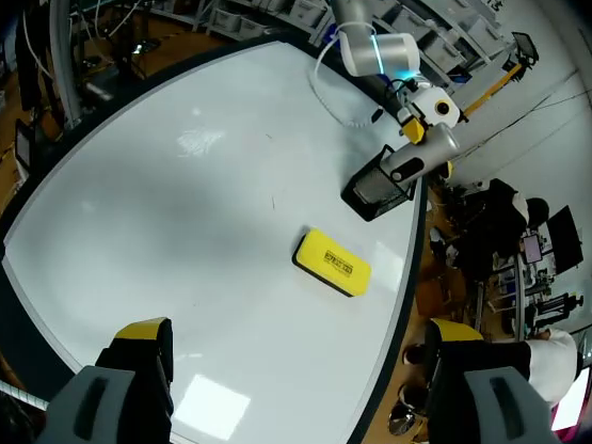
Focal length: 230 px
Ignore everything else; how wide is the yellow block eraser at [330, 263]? roughly 5.4 cm
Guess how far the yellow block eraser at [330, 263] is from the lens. Estimated at 28.7 cm.
